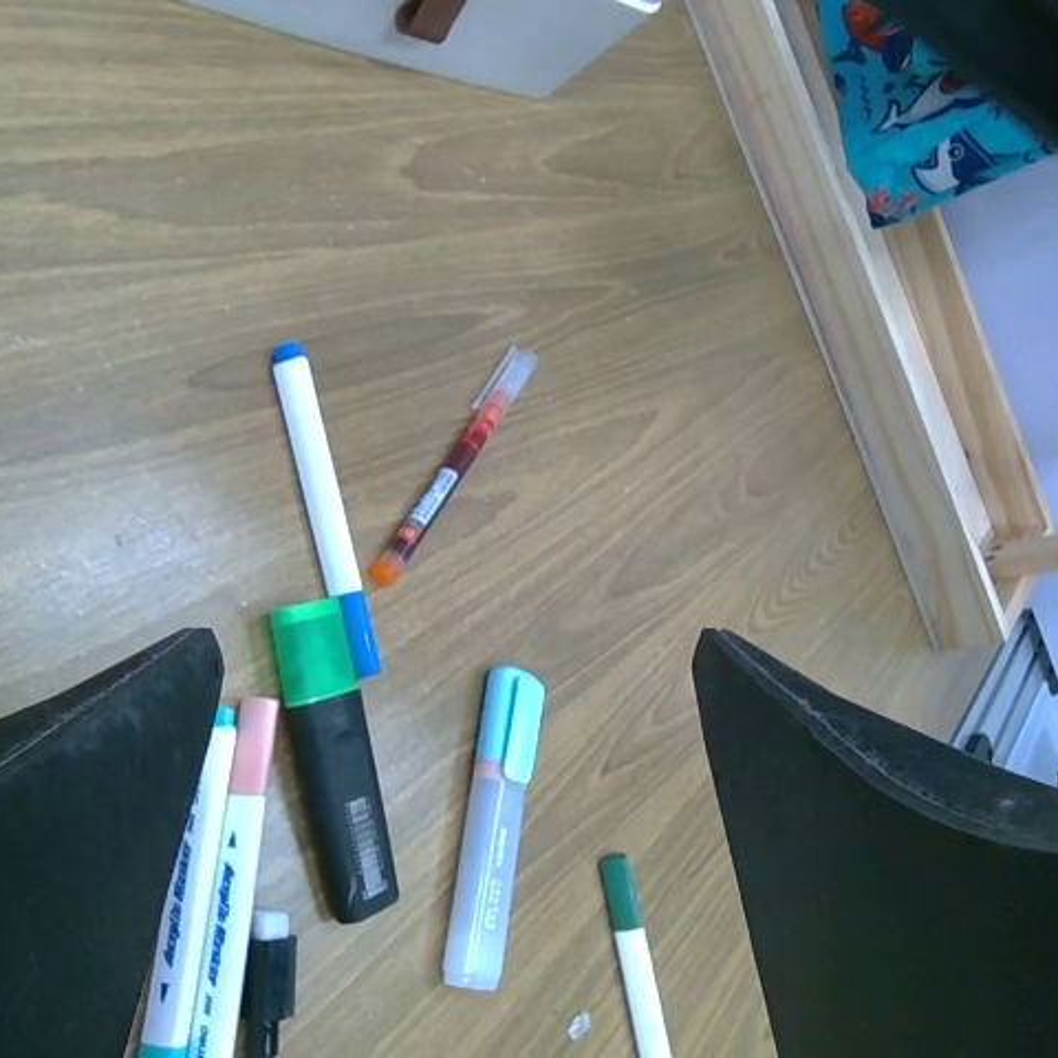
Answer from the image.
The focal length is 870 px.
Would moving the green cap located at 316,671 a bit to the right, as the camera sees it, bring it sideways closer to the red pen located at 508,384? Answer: yes
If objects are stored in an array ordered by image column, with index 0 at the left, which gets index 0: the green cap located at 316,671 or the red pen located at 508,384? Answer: the green cap
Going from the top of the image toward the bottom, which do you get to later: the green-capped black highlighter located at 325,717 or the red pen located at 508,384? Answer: the green-capped black highlighter
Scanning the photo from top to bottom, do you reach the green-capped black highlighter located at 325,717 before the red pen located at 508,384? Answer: no
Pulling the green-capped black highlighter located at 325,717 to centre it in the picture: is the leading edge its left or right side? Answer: right
